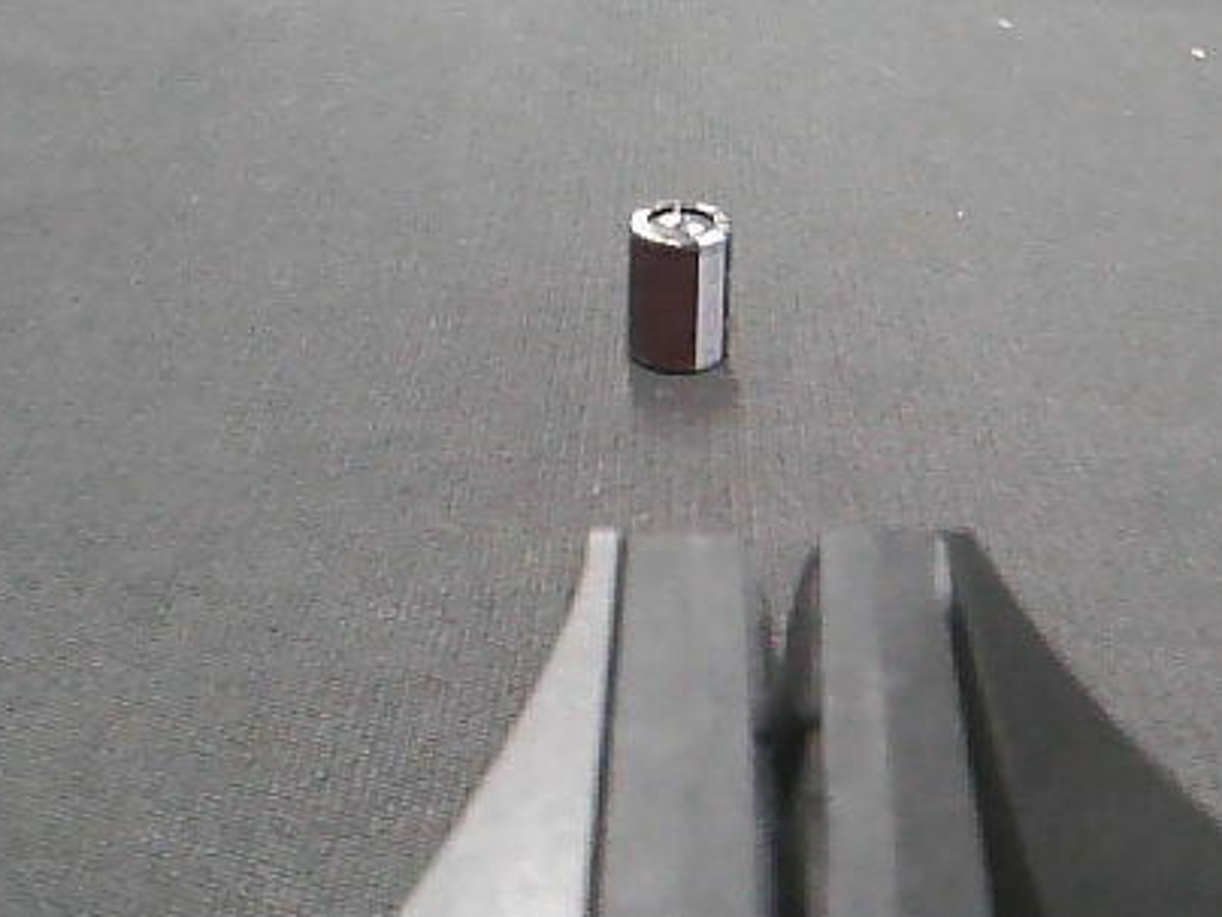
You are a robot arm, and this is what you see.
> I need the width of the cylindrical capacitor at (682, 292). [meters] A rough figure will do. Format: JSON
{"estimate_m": 0.03}
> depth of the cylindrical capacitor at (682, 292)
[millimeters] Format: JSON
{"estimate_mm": 418}
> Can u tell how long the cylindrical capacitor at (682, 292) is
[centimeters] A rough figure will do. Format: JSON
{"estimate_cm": 5}
